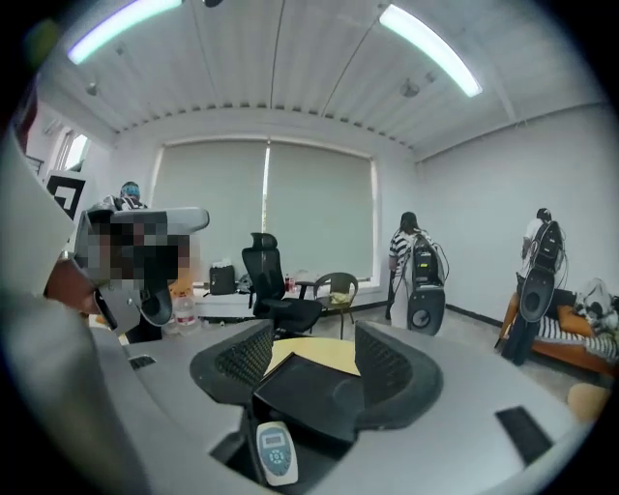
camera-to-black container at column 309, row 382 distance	0.24 m
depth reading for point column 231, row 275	2.00 m
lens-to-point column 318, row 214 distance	2.36 m
